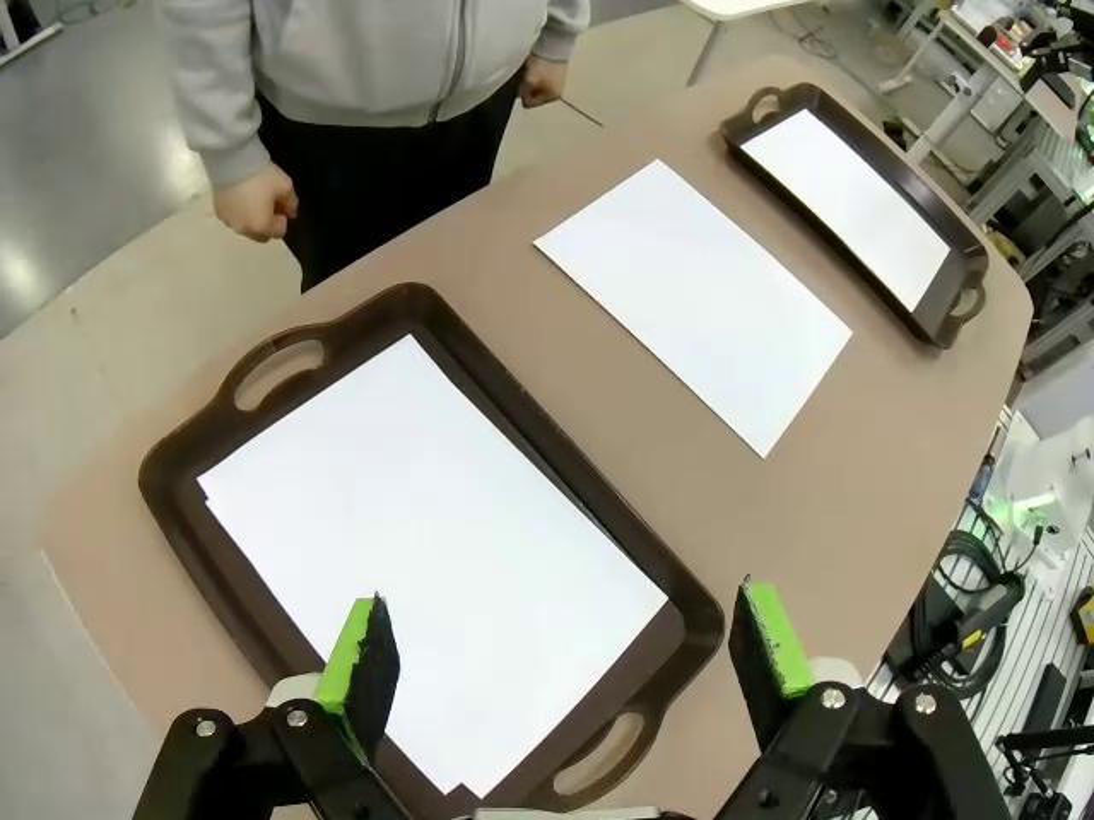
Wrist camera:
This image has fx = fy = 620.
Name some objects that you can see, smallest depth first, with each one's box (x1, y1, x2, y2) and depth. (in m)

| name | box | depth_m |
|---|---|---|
| white paper sheet | [198, 337, 667, 796] | 0.437 |
| brown tray | [138, 284, 725, 820] | 0.455 |
| white paper sheet | [535, 161, 851, 458] | 0.592 |
| black cable | [909, 530, 1007, 700] | 0.625 |
| brown tray | [720, 84, 988, 348] | 0.690 |
| white table | [867, 408, 1094, 798] | 0.690 |
| white paper sheet | [744, 111, 949, 311] | 0.718 |
| black cable | [788, 7, 839, 62] | 2.572 |

